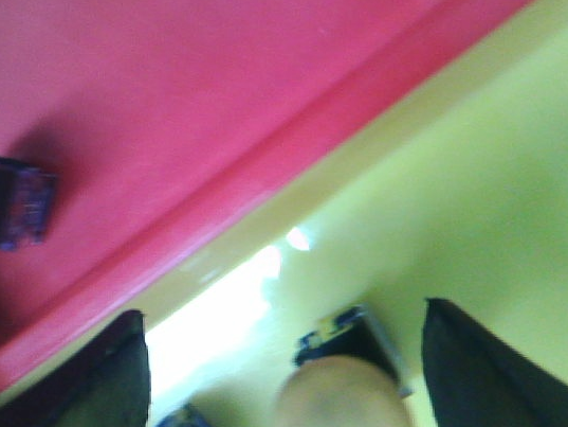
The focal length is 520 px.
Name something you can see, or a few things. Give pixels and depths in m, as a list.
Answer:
- glossy yellow plastic tray (495,172): 0.197 m
- red tray (156,88): 0.222 m

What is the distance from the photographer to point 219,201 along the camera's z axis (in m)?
0.185

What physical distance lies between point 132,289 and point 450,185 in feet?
0.415

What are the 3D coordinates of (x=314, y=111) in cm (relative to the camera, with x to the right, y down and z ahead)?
(1.1, -3.8, 19.2)

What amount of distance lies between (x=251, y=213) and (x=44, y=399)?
12.4 cm

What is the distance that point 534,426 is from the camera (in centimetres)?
6.9

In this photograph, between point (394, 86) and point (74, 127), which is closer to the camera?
point (394, 86)

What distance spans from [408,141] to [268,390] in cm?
11.6

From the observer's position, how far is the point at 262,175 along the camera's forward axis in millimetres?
184

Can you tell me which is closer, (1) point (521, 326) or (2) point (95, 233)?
(1) point (521, 326)

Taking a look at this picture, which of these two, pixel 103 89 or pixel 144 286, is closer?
pixel 144 286

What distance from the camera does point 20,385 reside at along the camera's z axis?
212 millimetres

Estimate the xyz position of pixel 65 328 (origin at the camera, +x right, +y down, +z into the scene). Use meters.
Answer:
(-0.083, 0.044, 0.199)

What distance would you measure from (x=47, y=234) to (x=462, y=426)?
19.6cm

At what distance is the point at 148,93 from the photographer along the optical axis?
8.78 inches

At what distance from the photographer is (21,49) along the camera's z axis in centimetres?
23.3

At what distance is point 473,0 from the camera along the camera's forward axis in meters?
0.174

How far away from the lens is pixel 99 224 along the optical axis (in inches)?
8.96
